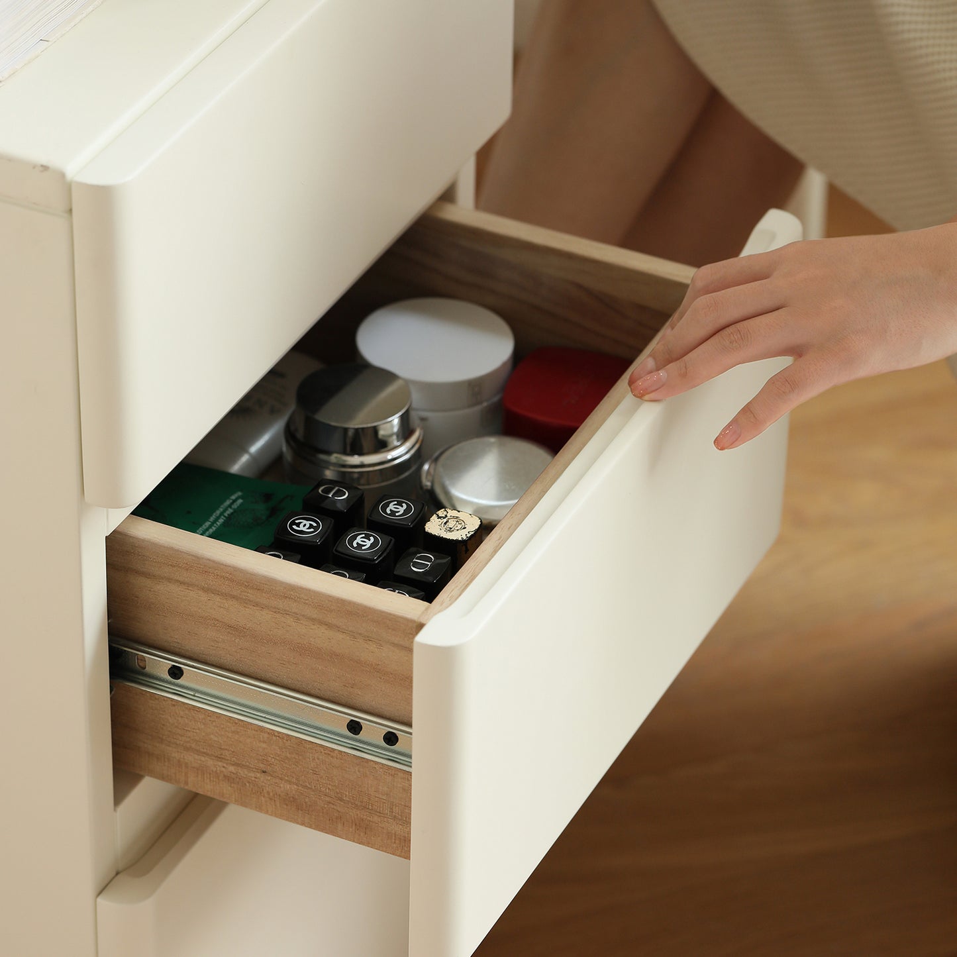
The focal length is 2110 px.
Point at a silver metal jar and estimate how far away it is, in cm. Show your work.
Pixel: (354, 432)
Edge pixels: (296, 403), (420, 464)
Apparent span = √((420 − 296)² + (464 − 403)²) = 138 px
Real span ≈ 6.1 cm
Distance from the camera = focal length × real span ÷ apparent span = 2110 × 6.1 ÷ 138 = 93.3 cm
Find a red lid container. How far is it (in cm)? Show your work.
Pixel: (557, 393)
Edge pixels: (503, 428), (615, 356)
Apparent span = √((615 − 503)² + (428 − 356)²) = 133 px
Real span ≈ 6.1 cm
Distance from the camera = focal length × real span ÷ apparent span = 2110 × 6.1 ÷ 133 = 96.8 cm
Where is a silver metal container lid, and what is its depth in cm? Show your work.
Pixel: (485, 473)
Edge pixels: (424, 487), (552, 458)
Apparent span = √((552 − 424)² + (487 − 458)²) = 131 px
Real span ≈ 5.6 cm
Distance from the camera = focal length × real span ÷ apparent span = 2110 × 5.6 ÷ 131 = 90.2 cm
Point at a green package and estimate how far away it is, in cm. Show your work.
Pixel: (221, 504)
Edge pixels: (143, 501), (300, 508)
Apparent span = √((300 − 143)² + (508 − 501)²) = 157 px
Real span ≈ 6.6 cm
Distance from the camera = focal length × real span ÷ apparent span = 2110 × 6.6 ÷ 157 = 88.7 cm
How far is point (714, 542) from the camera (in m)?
0.935
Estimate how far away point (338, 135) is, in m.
0.840
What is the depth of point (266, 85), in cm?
77.8
